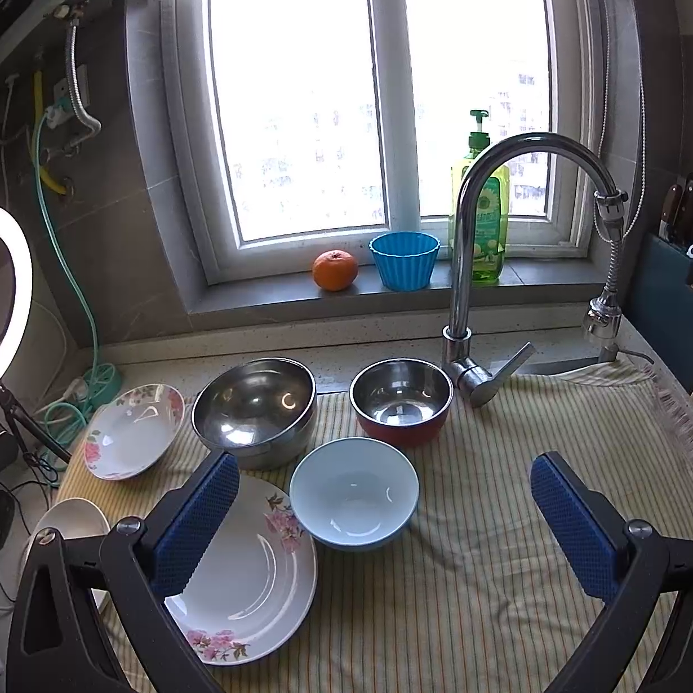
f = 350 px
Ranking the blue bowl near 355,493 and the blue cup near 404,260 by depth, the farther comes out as the blue cup.
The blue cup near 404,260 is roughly 9.4cm across.
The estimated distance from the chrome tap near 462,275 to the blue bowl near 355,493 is 25.2cm.
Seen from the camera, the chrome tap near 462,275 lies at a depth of 37.1cm.
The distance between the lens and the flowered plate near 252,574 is 25.3cm.
